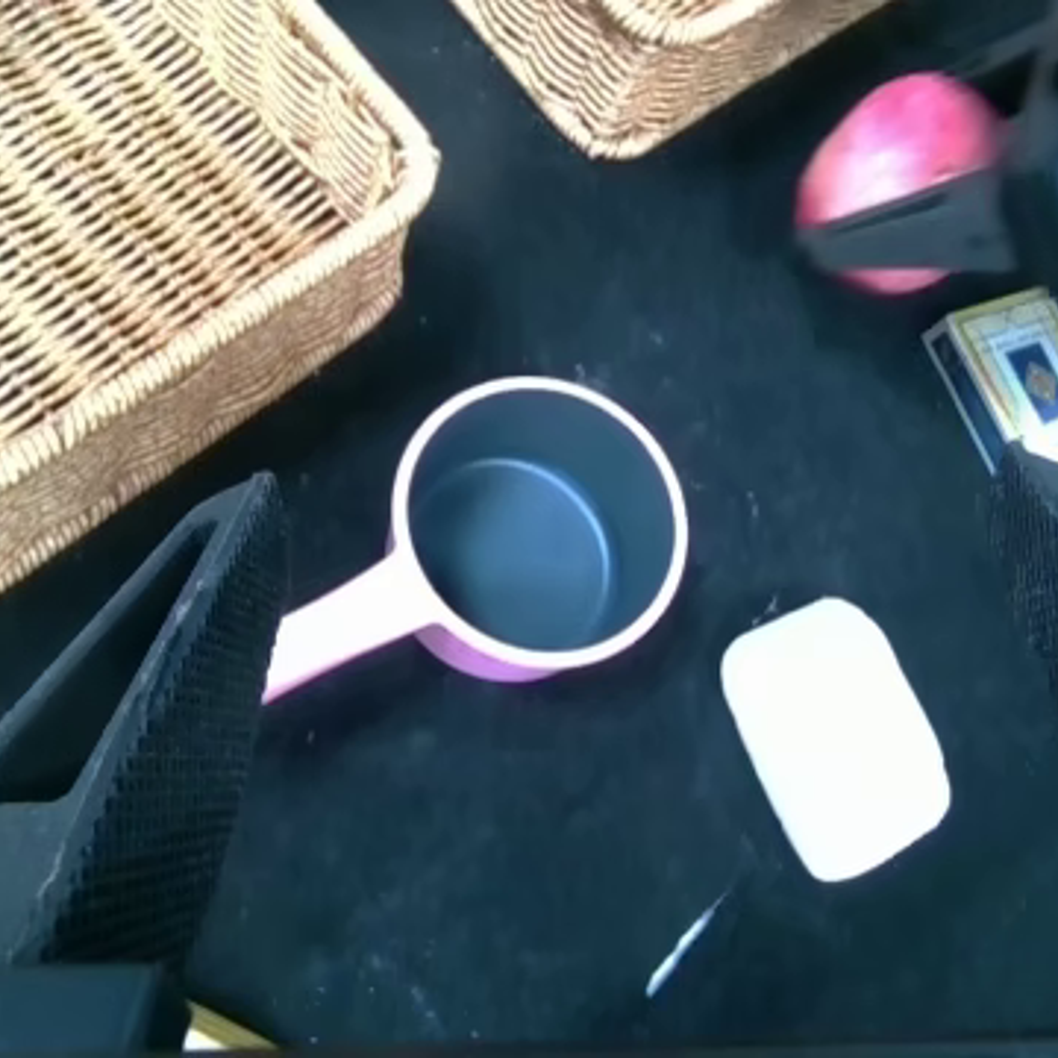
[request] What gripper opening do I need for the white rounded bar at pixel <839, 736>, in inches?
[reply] 2.4 inches
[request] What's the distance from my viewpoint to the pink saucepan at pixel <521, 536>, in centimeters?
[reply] 32.0 centimeters
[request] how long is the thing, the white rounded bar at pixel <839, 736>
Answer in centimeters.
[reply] 8.5 centimeters
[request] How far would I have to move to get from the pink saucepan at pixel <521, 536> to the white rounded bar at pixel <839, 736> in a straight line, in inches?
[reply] 4.9 inches
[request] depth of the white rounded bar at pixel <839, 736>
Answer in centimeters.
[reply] 31.5 centimeters
